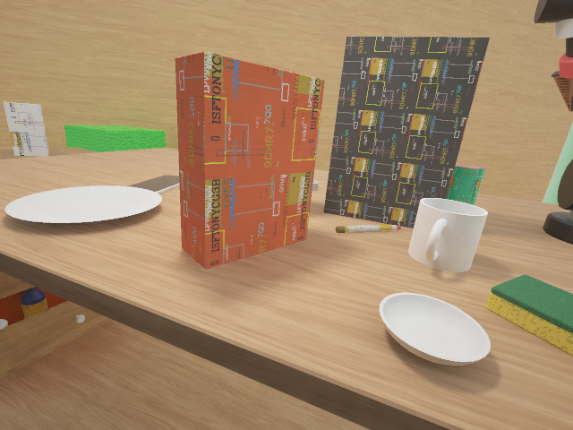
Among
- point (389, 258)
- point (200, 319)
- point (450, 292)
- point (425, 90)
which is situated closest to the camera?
point (200, 319)

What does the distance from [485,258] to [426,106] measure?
245 millimetres

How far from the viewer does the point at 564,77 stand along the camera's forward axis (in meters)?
0.641

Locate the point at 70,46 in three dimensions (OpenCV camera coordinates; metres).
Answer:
(-1.628, -1.271, 2.156)

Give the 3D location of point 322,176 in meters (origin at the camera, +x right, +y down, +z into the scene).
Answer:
(0.118, -0.126, 0.928)

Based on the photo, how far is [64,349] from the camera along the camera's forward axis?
1162 mm

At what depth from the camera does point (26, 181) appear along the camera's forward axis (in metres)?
0.583

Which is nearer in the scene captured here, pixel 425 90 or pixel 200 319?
pixel 200 319

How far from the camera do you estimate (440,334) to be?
0.788 feet

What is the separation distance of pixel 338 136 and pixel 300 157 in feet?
0.565

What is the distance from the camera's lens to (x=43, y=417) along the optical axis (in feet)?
2.978

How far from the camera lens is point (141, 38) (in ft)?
7.401

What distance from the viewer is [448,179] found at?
0.468m

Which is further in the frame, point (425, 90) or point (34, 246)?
point (425, 90)

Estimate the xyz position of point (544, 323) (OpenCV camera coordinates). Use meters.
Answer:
(0.223, 0.094, 0.247)

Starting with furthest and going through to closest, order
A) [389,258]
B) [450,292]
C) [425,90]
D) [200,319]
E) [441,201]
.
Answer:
[425,90] → [441,201] → [389,258] → [450,292] → [200,319]

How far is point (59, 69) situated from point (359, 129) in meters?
2.692

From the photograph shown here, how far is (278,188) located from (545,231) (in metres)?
0.541

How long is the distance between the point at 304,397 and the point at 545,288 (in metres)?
0.266

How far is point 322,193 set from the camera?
0.695 metres

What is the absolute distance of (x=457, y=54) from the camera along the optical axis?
0.419 meters

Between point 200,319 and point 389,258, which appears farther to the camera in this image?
point 389,258

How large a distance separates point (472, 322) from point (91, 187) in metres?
0.602
